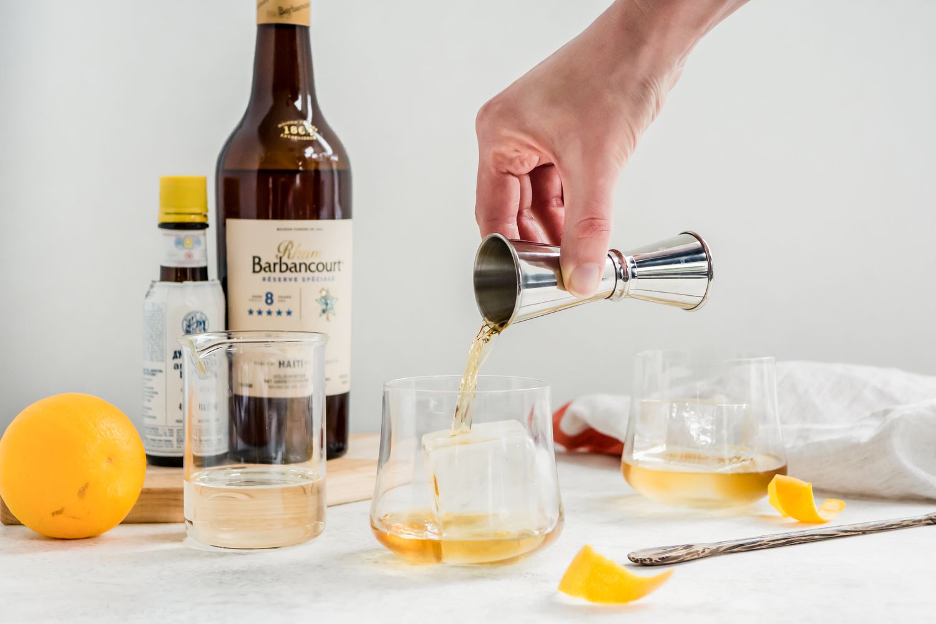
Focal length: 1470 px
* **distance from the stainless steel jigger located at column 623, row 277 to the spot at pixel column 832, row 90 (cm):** 39
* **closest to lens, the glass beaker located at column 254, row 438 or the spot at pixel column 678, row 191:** glass beaker located at column 254, row 438
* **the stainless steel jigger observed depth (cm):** 67
